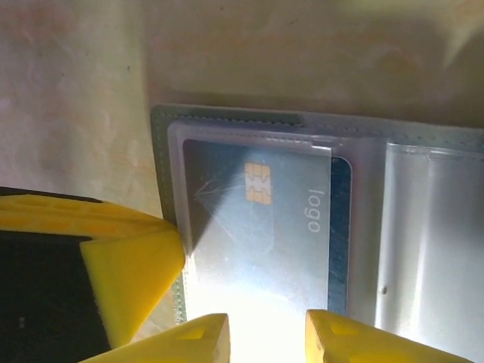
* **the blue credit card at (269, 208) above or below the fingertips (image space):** above
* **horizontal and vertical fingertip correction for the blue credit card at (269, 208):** 0 cm right and 2 cm up
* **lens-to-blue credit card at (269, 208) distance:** 11 cm
